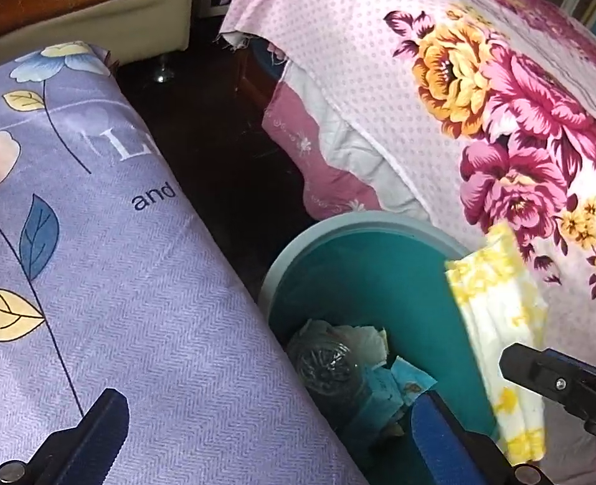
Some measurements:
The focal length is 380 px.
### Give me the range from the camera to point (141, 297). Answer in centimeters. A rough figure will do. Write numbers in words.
Eighteen centimetres

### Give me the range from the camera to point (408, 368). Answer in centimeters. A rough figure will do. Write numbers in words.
Thirty-six centimetres

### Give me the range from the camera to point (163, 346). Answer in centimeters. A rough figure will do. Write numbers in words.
Seventeen centimetres

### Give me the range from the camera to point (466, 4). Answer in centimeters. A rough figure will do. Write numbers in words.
Forty centimetres

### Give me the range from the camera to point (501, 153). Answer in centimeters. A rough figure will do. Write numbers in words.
Thirty-five centimetres

